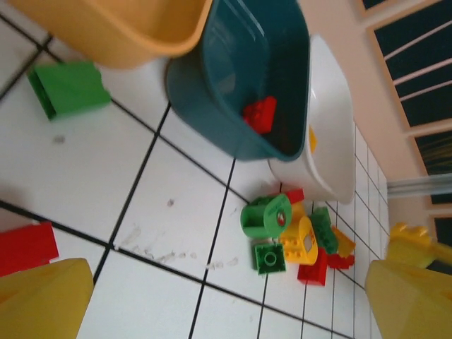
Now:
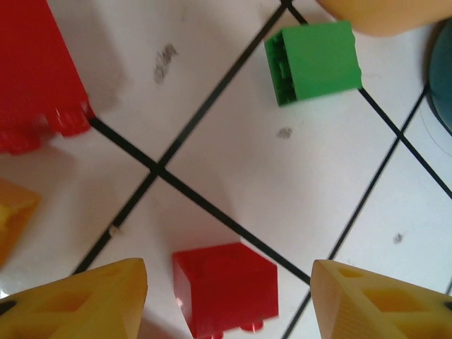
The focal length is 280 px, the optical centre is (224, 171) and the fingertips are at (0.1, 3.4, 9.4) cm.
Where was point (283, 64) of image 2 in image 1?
[43, 91]
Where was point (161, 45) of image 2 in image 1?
out of view
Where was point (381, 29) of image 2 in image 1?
[117, 65]
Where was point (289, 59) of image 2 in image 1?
[45, 88]
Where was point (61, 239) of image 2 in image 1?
out of view
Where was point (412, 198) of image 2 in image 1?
[176, 174]
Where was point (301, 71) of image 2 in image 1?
[56, 96]
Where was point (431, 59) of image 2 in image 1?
[167, 83]
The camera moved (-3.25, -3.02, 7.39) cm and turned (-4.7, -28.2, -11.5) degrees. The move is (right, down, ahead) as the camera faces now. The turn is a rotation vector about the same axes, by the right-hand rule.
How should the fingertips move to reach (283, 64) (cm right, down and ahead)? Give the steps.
In image 1: (43, 91)
Lens distortion: small
Without the rotation = (43, 91) rotated by (4.7, 28.2, 11.5) degrees = (216, 62)
Disparity in x = 216 - 283 = -67 px
Pixels from centre = 216 - 224 = -8 px
Depth = (focal length · move right - pixels from centre · move ahead) / disparity = (280 · (-3.25) - (-8) · 7.39) / (-67) = (-910 - (-59.12)) / (-67) = -850.88 / (-67) = 12.7 cm
Right of the camera = (x - centre x) · depth / focal length = (283 - 224) · 12.7 / 280 = 2.7 cm
Down from the camera = (y - centre y) · depth / focal length = (64 - 171) · 12.7 / 280 = -4.9 cm
From the fingertips = (right, down, depth) - fingertips = (2.7, -4.9, 12.7) - (0.1, 3.4, 9.4) = (2.6, -8.3, 3.3) cm
Between the fingers? no
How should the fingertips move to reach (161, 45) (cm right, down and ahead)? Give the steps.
In image 1: out of view, so can't triangulate
Depth by eye ≈ 11.3 cm
Right of the camera = (x - centre x) · depth / focal length = (161 - 224) · 11.3 / 280 = -2.5 cm
Down from the camera = (y - centre y) · depth / focal length = (45 - 171) · 11.3 / 280 = -5.1 cm
From the fingertips = (right, down, depth) - fingertips = (-2.5, -5.1, 11.3) - (0.1, 3.4, 9.4) = (-2.6, -8.5, 1.9) cm
Between the fingers? no
